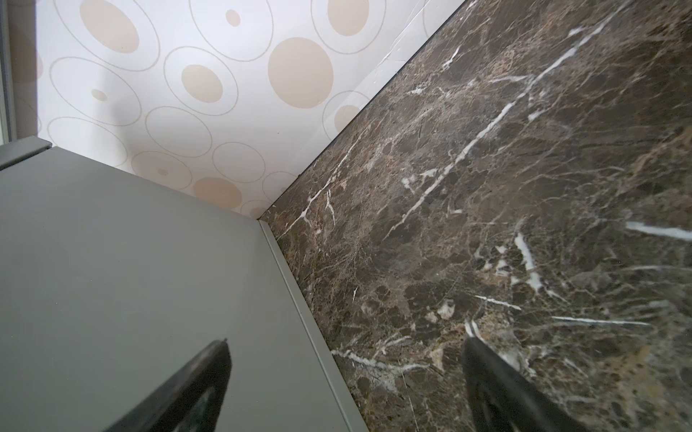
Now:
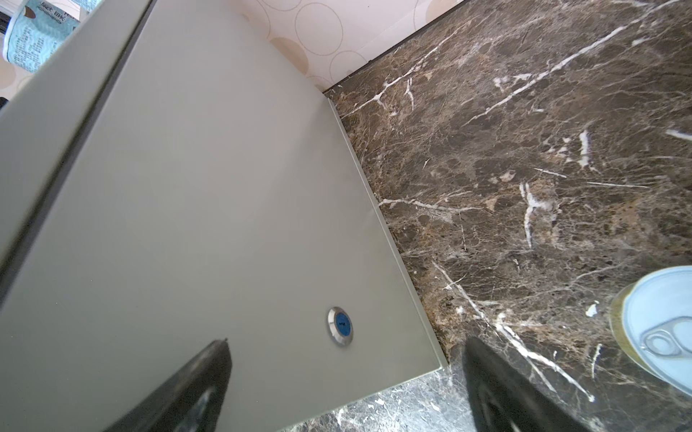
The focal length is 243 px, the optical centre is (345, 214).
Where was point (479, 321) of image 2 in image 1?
out of view
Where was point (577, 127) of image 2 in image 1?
[508, 230]
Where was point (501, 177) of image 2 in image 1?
[439, 312]
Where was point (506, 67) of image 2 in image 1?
[411, 165]
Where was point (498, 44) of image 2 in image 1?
[398, 143]
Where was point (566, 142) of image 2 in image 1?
[501, 252]
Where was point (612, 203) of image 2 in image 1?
[607, 358]
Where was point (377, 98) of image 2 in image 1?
[304, 215]
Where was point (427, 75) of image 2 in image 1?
[342, 184]
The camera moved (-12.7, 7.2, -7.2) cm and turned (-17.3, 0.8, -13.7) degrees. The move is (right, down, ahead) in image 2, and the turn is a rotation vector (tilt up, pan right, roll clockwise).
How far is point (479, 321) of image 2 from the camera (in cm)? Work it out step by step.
Same point in image 1: out of view, so can't triangulate
Depth ≈ 27.0 cm
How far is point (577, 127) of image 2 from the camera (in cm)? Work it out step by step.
Same point in image 1: (508, 230)
Lens distortion: small
Corrected for the turn = (508, 230) rotated by (17.3, -0.8, 13.7) degrees = (504, 195)
Parallax in x = 504 − 577 = -73 px
Pixels from centre = 504 − 345 = 159 px
Depth = (focal length × move right − pixels from centre × move ahead) / parallax = (243 × (-12.7) − 159 × (-7.2)) / (-73) = (-3086.1 − (-1144.8)) / (-73) = -1941.3 / (-73) = 26.6 cm
